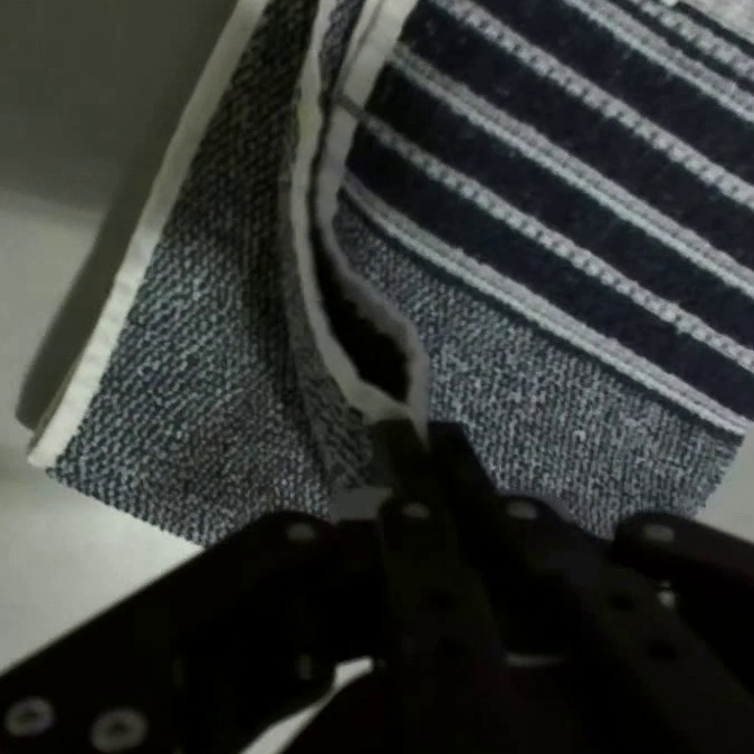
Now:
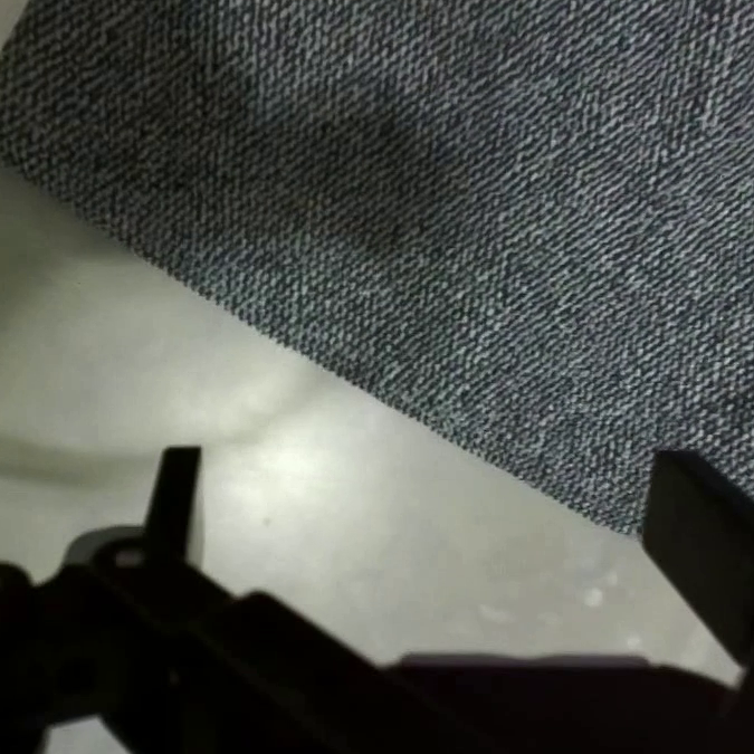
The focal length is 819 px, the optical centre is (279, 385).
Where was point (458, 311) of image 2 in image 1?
hidden
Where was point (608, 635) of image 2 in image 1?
out of view
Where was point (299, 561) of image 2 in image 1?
out of view
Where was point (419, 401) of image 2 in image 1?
hidden
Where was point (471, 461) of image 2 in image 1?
hidden
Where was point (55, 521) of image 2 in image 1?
out of view
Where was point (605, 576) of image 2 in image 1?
out of view
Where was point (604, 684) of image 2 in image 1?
on the gripper
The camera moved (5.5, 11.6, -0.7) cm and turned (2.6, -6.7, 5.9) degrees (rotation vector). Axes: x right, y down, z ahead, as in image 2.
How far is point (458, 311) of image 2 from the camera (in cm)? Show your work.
Match in image 1: hidden, so can't triangulate
Estimated depth: about 28.2 cm
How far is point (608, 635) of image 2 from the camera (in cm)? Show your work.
Match in image 1: out of view, so can't triangulate
Estimated depth: about 34.2 cm
